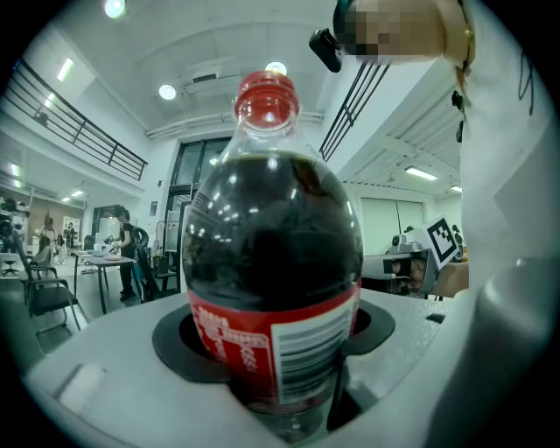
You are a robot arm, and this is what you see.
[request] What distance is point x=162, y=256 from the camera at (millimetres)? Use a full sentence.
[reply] Seen from the camera, point x=162, y=256 lies at a depth of 2951 mm.
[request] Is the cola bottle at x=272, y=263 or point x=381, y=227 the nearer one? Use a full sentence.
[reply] Of the cola bottle at x=272, y=263 and point x=381, y=227, the lower depth value goes to the cola bottle at x=272, y=263.
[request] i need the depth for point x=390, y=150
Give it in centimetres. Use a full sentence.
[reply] Relative to the camera, point x=390, y=150 sits at a depth of 180.9 cm.
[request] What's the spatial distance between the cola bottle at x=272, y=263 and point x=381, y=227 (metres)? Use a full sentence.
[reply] The direct distance between the cola bottle at x=272, y=263 and point x=381, y=227 works out to 4.836 m.
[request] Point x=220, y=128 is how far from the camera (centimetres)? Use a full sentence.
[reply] The distance from the camera to point x=220, y=128 is 333.3 cm.
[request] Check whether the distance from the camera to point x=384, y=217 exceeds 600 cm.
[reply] no
